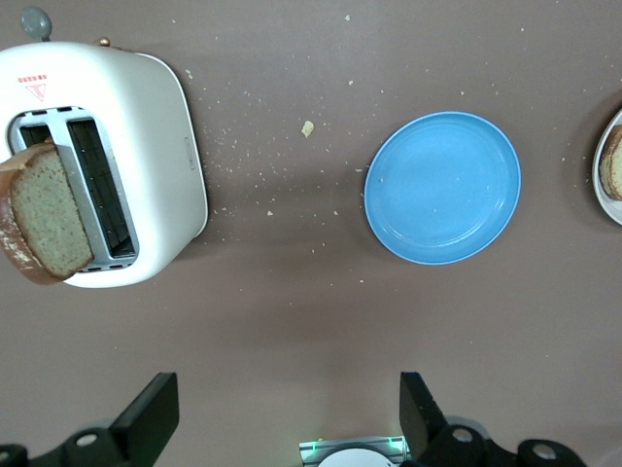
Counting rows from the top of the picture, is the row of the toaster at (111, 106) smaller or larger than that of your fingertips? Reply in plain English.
The row number is smaller for the toaster at (111, 106).
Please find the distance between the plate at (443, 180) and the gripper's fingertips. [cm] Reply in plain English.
The distance from the fingertips to the plate at (443, 180) is 39.6 cm.
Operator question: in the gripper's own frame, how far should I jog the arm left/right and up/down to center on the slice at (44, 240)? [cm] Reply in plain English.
In the gripper's own frame, pointing the fingers straight at the slice at (44, 240) calls for a shift of 20.6 cm left and 4.8 cm up.
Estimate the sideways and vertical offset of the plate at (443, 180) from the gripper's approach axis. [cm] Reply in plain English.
To line the gripper up with the plate at (443, 180) in its own frame, it should move 17.8 cm right and 10.8 cm up.
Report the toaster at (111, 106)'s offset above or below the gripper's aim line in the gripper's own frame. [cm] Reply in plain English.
The up/down offset of the toaster at (111, 106) from the tool axis, in the gripper's frame, is 15.9 cm up.
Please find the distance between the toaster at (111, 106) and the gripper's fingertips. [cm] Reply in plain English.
The distance from the fingertips to the toaster is 27.8 cm.
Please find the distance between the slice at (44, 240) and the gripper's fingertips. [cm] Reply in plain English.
The distance from the fingertips to the slice at (44, 240) is 25.2 cm.
